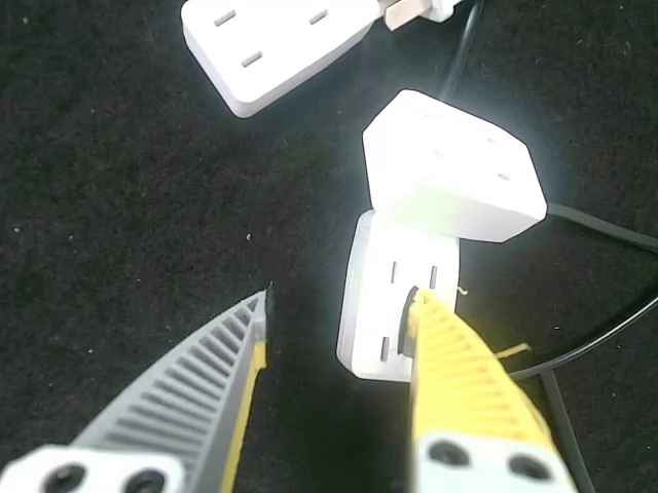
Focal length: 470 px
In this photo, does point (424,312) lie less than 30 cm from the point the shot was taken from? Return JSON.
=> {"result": true}
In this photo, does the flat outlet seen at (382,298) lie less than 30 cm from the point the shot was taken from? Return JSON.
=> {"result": true}
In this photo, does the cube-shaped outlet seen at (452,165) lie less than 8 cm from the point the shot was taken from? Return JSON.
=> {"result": false}
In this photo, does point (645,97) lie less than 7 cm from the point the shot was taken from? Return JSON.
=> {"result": false}
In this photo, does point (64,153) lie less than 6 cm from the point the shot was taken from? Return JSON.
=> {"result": false}
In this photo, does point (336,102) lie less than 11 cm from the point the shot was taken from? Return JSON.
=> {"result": false}
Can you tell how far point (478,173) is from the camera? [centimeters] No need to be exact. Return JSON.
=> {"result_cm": 12}
